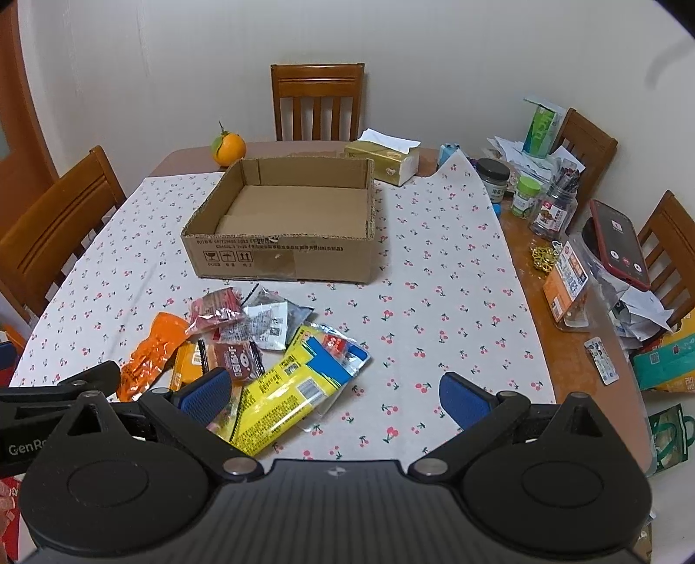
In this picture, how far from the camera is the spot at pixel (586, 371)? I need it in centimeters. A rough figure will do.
34 cm
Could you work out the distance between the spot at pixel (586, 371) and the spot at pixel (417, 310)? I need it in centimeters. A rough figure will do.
26 cm
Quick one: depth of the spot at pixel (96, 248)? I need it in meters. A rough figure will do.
0.50 m
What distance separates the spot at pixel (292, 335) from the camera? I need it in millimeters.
372 mm
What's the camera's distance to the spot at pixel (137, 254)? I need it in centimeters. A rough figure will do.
49 cm
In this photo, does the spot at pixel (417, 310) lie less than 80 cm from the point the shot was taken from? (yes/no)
yes
